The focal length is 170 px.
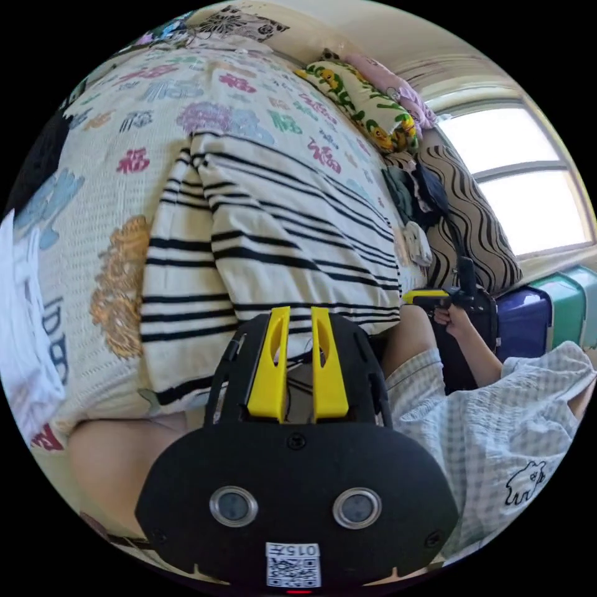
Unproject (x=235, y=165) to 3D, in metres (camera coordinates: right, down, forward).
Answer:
(-0.095, -0.204, 0.198)

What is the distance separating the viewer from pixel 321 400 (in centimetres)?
6.4

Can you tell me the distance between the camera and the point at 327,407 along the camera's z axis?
6.2 centimetres

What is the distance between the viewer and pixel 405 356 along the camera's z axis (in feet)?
1.518

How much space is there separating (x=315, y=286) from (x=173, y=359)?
0.204m

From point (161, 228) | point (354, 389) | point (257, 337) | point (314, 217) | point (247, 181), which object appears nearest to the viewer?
point (354, 389)

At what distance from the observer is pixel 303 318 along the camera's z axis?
232mm

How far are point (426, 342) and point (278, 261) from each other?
1.749 feet

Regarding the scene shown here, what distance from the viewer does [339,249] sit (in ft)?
1.031

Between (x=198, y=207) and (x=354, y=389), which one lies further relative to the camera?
(x=198, y=207)

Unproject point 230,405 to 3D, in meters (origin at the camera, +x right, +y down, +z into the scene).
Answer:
(-0.028, 0.041, 0.061)

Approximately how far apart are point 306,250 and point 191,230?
0.550 feet

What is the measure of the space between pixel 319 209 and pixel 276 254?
143 millimetres

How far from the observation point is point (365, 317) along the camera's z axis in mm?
354

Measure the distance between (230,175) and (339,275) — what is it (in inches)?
9.50

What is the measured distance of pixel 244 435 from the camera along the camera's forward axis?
4.7cm

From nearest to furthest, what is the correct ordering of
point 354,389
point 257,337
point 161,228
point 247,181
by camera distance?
1. point 354,389
2. point 257,337
3. point 161,228
4. point 247,181

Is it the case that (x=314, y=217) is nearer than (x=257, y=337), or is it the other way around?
(x=257, y=337)

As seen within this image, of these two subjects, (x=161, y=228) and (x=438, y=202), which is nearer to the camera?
(x=161, y=228)

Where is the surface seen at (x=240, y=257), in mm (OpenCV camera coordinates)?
(-66, -53, 183)

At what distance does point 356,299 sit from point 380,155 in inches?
51.57

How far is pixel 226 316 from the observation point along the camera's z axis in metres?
0.185

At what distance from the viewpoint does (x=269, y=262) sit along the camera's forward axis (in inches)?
8.32
